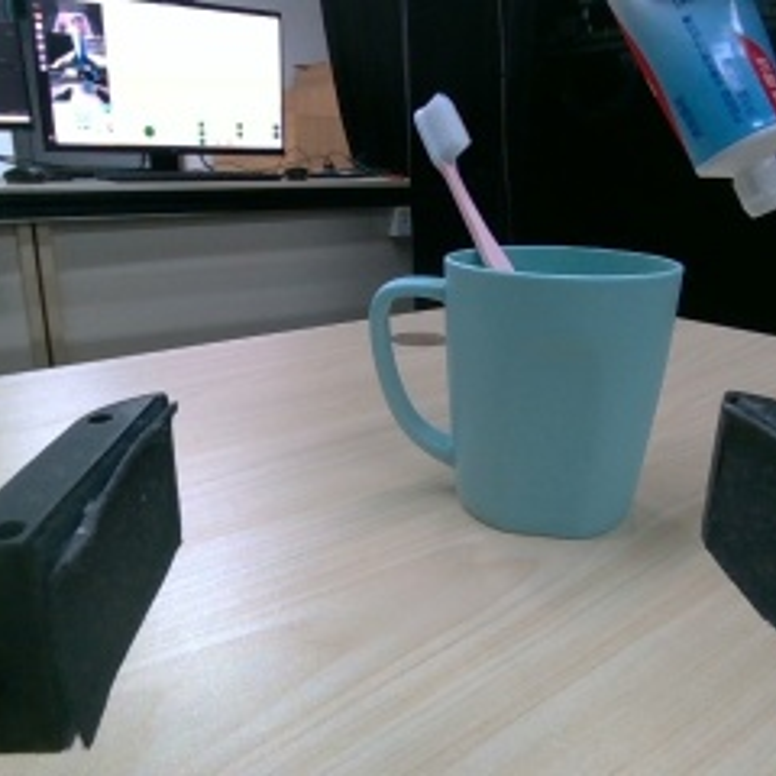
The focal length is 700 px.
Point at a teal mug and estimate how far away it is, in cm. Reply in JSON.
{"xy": [560, 324], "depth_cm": 23.2}
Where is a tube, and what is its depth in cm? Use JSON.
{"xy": [696, 40], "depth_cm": 25.3}
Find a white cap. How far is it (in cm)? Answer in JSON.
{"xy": [764, 182], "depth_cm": 25.9}
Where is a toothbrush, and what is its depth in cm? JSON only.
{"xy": [441, 127], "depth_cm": 29.2}
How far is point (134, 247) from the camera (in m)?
1.478
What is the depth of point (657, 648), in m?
0.206
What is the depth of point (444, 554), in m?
0.255
